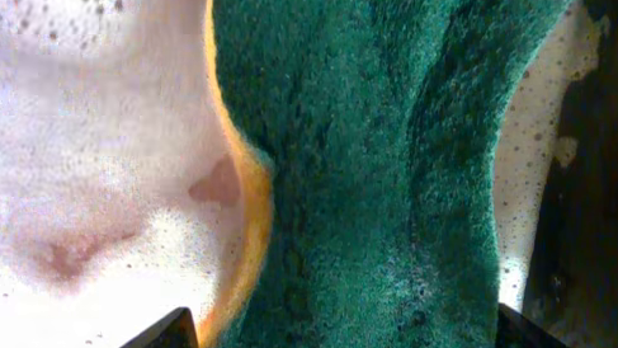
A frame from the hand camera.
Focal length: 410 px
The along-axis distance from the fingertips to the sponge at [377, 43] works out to 0.7 cm.
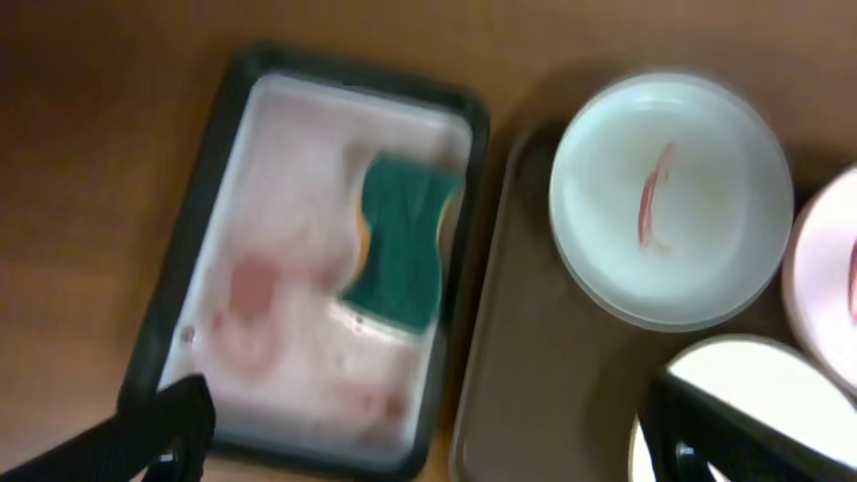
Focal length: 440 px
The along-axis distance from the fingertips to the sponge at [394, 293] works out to 17.1 cm.
